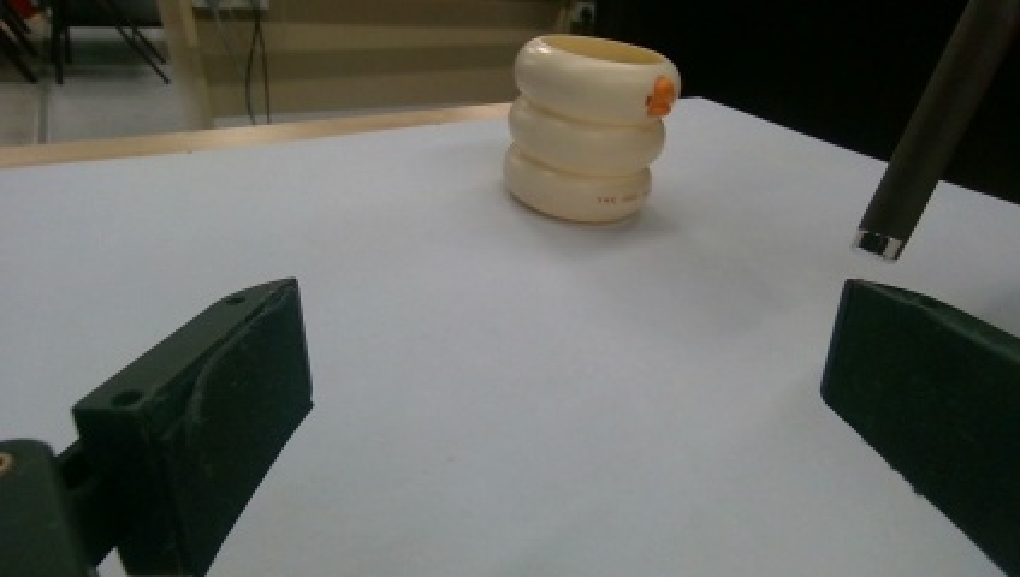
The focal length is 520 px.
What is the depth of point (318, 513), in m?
0.16
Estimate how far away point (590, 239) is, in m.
0.33
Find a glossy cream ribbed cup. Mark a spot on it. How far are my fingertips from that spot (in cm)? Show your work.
Where the fingertips would meet: pixel (556, 298), depth ~ 11.2 cm
Glossy cream ribbed cup: pixel (597, 85), depth ~ 28.7 cm
Ahead = object depth - fingertip depth = 28.7 - 11.2 = 17.5 cm
Right of the fingertips ~ 3.8 cm
Down from the fingertips ~ -11.4 cm
Straight-line distance = sqrt(ahead**2 + right**2 + down**2) = sqrt(17.5**2 + 3.8**2 + (-11.4)**2) = 21.2 cm
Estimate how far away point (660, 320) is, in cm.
26.3
